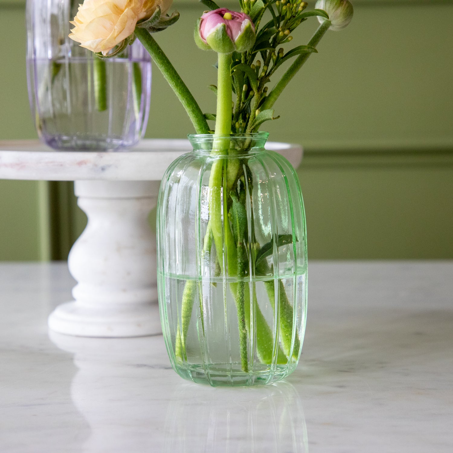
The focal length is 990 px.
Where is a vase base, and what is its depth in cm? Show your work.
Pixel: (233, 374)
Edge pixels: (178, 374), (293, 370)
Span in pixels = √((293 − 178)² + (374 − 370)²) = 115 px
True span ≈ 5.8 cm
Depth = focal length × true span / span in pixels = 990 × 5.8 / 115 = 49.9 cm
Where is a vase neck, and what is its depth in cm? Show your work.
Pixel: (228, 143)
Edge pixels: (192, 144), (265, 142)
Span in pixels = √((265 − 192)² + (144 − 142)²) = 73 px
True span ≈ 3.6 cm
Depth = focal length × true span / span in pixels = 990 × 3.6 / 73 = 48.8 cm
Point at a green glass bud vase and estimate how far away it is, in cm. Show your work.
Pixel: (231, 263)
Edge pixels: (228, 136), (235, 384)
Span in pixels = √((235 − 228)² + (384 − 136)²) = 248 px
True span ≈ 12.4 cm
Depth = focal length × true span / span in pixels = 990 × 12.4 / 248 = 49.5 cm
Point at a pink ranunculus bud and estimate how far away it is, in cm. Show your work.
Pixel: (225, 31)
Edge pixels: (195, 29), (254, 33)
Span in pixels = √((254 − 195)² + (33 − 29)²) = 59 px
True span ≈ 2.7 cm
Depth = focal length × true span / span in pixels = 990 × 2.7 / 59 = 45.3 cm
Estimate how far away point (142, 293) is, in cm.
63.3
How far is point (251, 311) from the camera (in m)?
0.490
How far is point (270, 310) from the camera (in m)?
0.495
